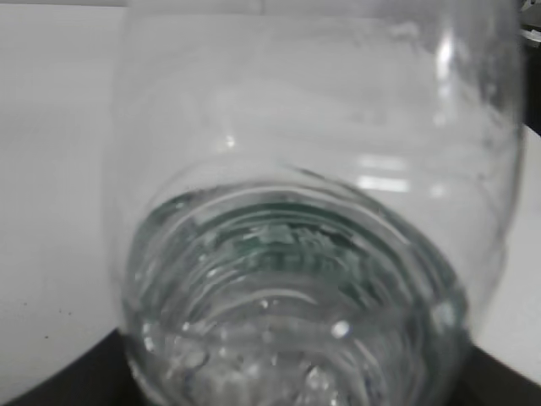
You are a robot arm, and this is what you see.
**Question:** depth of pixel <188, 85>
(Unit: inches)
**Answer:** 13.9 inches.

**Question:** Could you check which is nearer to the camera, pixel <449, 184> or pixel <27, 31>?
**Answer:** Pixel <449, 184>.

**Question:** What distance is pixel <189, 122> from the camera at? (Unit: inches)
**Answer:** 12.5 inches.

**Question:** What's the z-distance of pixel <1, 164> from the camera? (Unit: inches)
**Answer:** 10.1 inches.

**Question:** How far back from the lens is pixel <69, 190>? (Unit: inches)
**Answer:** 9.5 inches.

